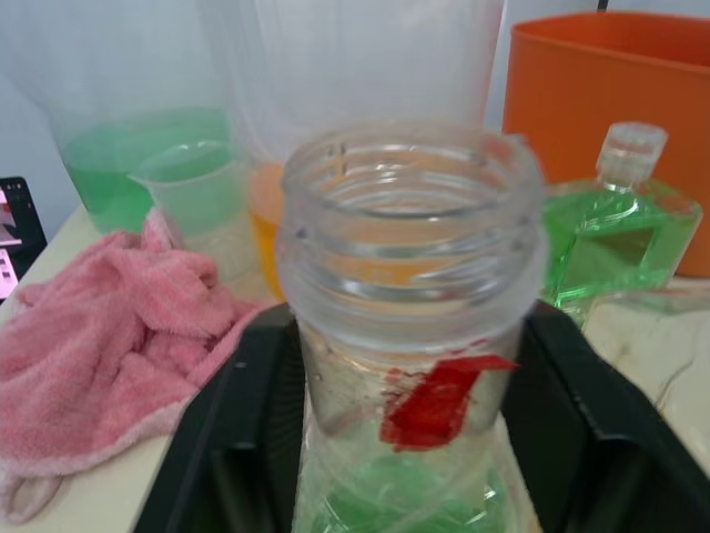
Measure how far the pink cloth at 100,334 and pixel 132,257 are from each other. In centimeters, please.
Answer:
I'd say 6.1 cm.
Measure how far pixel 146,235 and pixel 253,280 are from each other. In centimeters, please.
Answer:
I'd say 10.3 cm.
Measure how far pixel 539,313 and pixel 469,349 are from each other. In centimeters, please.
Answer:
I'd say 1.7 cm.
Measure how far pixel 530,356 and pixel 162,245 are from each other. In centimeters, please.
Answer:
I'd say 31.6 cm.
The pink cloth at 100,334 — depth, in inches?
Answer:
10.1 in from the camera.
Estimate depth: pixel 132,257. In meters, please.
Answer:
0.296 m.
